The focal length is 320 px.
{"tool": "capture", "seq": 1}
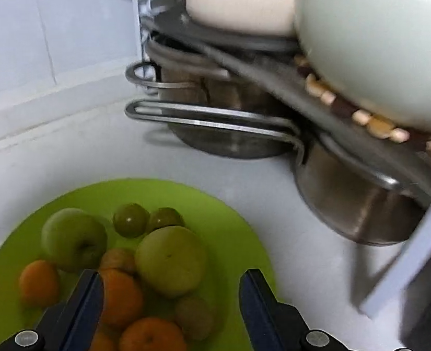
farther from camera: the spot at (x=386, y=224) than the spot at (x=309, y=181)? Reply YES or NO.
NO.
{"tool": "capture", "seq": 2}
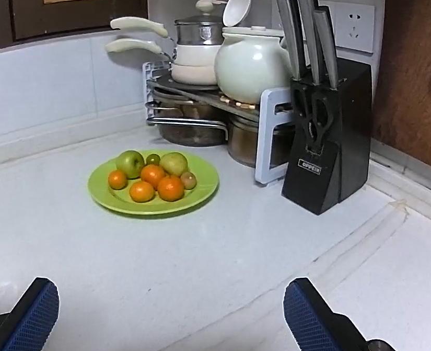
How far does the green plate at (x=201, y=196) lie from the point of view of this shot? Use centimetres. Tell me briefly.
Roughly 49.4 cm from the viewpoint.
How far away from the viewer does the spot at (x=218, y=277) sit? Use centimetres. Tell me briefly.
About 36.9 cm.
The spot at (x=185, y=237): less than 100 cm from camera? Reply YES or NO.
YES.
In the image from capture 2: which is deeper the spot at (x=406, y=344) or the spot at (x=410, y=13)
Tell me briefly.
the spot at (x=410, y=13)
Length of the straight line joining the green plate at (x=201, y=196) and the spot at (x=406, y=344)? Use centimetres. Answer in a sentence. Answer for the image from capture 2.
The distance is about 35.7 cm.
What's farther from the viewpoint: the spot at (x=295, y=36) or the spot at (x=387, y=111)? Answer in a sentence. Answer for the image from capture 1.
The spot at (x=295, y=36), it's more distant.
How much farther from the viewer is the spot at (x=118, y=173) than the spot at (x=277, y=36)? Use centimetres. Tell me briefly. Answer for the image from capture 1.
Around 6.6 cm deeper.
